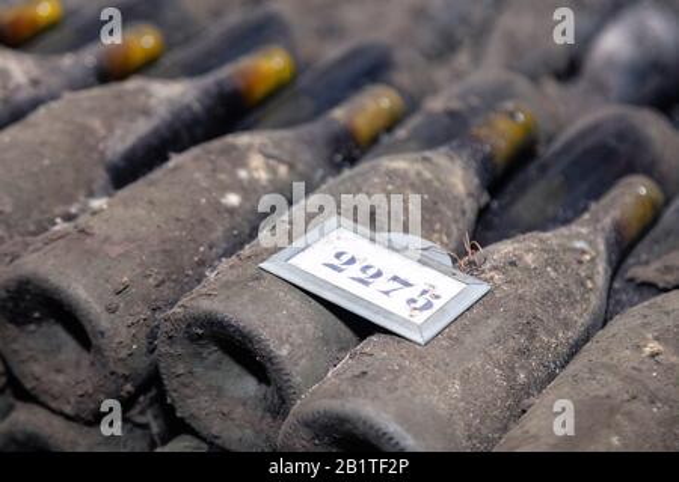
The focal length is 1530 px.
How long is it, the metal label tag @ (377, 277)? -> 10.0 centimeters
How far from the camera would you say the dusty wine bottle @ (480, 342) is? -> 72.1 centimeters
